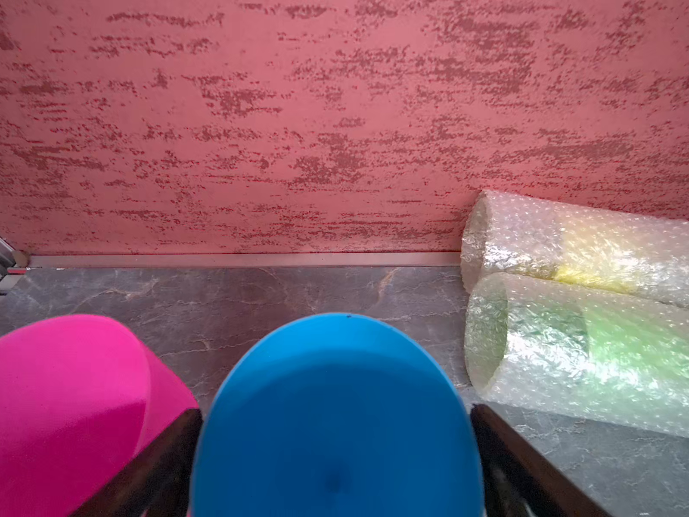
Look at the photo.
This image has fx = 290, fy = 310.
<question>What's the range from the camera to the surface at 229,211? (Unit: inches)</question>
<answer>Somewhere near 12.6 in.</answer>
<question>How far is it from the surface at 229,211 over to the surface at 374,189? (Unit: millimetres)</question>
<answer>That's roughly 162 mm.</answer>
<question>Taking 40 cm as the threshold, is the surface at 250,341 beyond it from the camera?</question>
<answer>no</answer>
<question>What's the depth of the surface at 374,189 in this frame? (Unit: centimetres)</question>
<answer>About 30.3 cm from the camera.</answer>
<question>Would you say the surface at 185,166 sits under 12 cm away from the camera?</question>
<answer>no</answer>
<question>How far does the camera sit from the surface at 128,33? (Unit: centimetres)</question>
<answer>It's about 20.1 cm away.</answer>
